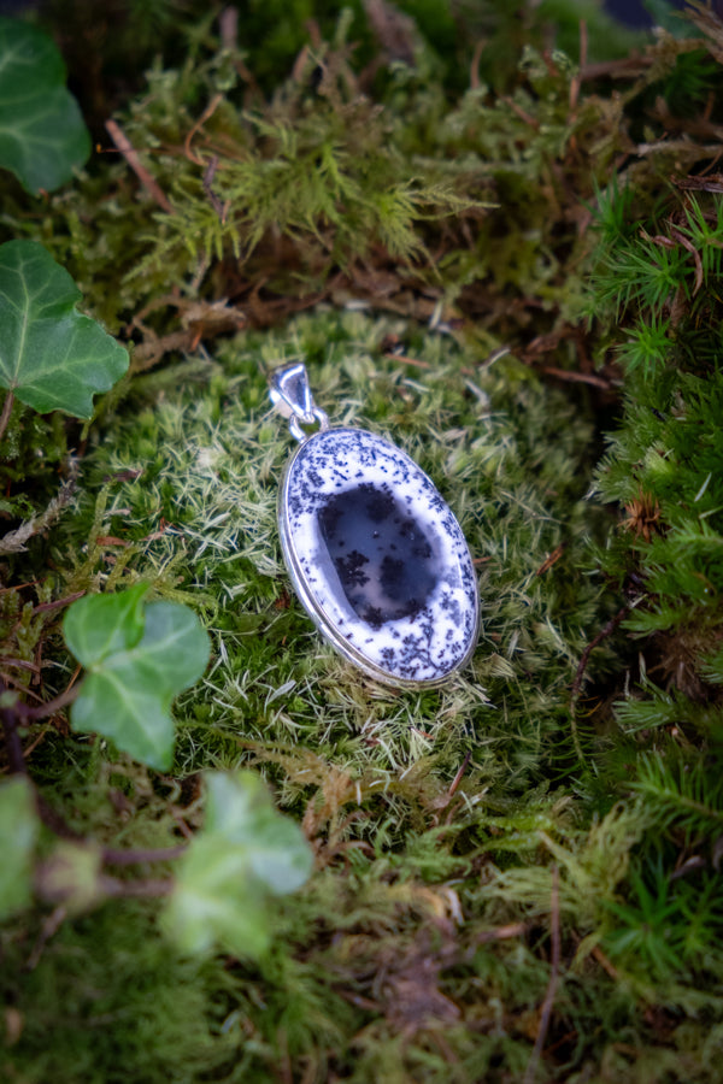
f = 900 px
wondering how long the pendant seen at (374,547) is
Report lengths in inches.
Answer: 1.9 inches
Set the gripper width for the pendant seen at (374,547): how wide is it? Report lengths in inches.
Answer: 0.9 inches
